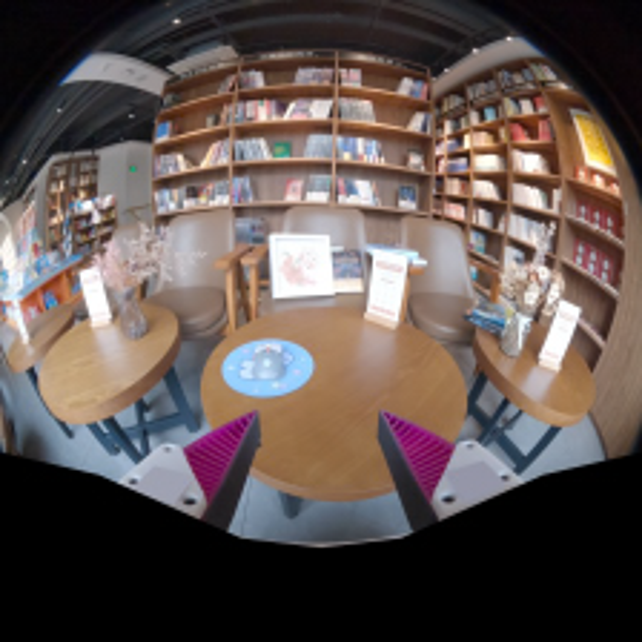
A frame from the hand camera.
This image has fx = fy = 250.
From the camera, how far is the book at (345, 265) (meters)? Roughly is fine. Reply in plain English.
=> Seen from the camera, the book at (345, 265) lies at a depth of 1.21 m.
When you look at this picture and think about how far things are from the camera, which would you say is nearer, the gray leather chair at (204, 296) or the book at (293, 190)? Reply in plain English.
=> Between the gray leather chair at (204, 296) and the book at (293, 190), the one that comes first in depth is the gray leather chair.
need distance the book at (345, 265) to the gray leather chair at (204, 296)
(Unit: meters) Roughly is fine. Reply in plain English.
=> Taking depth into account, the book at (345, 265) and the gray leather chair at (204, 296) are 0.70 m apart.
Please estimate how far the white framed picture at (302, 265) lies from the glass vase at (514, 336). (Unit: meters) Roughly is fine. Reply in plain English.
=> The white framed picture at (302, 265) and the glass vase at (514, 336) sit about 0.90 m from each other.
